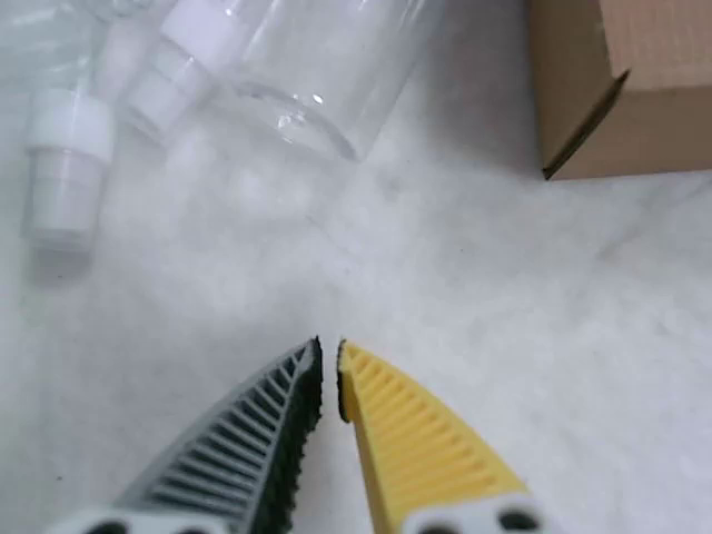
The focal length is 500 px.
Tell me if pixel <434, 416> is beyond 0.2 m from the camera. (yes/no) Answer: No.
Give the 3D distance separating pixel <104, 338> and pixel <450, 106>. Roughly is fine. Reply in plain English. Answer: approx 0.15 m
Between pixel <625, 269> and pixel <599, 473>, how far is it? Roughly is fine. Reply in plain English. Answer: approx 0.06 m
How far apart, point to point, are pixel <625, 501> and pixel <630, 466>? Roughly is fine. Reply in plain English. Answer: About 0.01 m apart.
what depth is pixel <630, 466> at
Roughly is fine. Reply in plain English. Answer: Pixel <630, 466> sits about 0.15 m away.
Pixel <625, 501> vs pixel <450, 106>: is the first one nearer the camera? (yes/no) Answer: Yes.
